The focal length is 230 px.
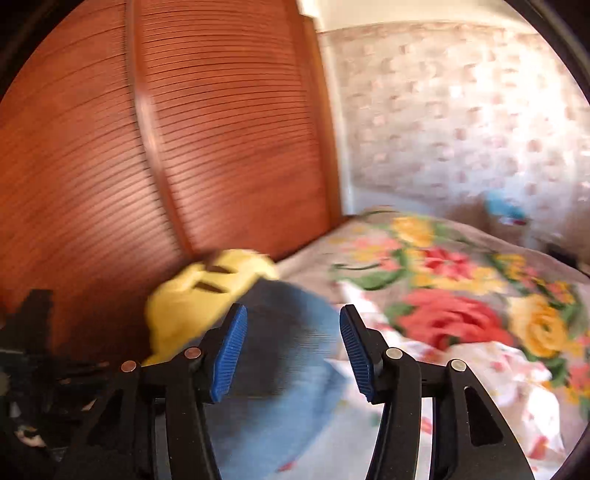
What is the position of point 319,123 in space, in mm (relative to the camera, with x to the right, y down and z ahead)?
(99, -456, 683)

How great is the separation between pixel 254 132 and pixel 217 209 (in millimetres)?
228

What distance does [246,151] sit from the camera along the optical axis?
52.9cm

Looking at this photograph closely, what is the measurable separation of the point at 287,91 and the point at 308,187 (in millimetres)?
323

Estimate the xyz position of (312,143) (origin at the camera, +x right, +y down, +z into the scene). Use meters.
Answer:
(0.070, -0.373, 0.682)

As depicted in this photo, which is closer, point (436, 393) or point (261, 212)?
point (436, 393)

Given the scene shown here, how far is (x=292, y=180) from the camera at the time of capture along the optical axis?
66.0cm

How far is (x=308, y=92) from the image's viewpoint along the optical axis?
0.613 m

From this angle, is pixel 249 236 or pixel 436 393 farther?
pixel 249 236

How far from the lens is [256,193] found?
580 millimetres

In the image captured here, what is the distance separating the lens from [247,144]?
20.63 inches

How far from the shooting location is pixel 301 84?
0.584 meters

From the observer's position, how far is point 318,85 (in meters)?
0.634

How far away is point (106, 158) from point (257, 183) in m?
0.389

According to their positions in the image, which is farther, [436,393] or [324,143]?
[324,143]

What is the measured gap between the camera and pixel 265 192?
600 millimetres

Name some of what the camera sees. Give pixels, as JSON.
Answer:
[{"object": "quilt", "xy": [442, 295]}]

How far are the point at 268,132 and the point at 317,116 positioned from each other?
0.233 metres
